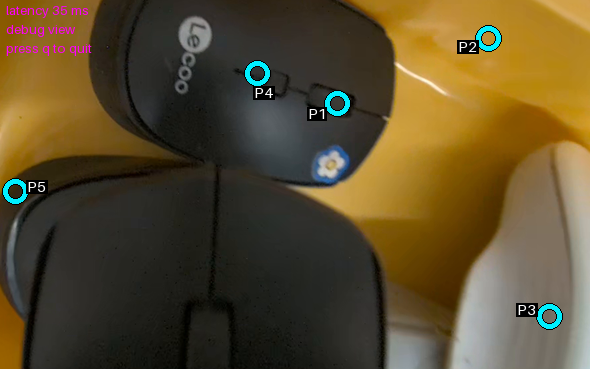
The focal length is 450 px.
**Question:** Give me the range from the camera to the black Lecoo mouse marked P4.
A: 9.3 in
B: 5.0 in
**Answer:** B: 5.0 in

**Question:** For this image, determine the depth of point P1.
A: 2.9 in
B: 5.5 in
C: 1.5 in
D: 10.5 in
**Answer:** B: 5.5 in

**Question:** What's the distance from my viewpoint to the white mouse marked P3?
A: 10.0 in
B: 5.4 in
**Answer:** B: 5.4 in

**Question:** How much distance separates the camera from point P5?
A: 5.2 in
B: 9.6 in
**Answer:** A: 5.2 in

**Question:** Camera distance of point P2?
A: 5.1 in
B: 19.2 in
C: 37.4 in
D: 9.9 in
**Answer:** A: 5.1 in

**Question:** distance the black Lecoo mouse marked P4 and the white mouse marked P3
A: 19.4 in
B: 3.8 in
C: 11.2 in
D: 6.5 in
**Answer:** B: 3.8 in

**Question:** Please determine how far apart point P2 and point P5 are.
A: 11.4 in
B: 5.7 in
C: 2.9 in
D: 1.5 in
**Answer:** B: 5.7 in

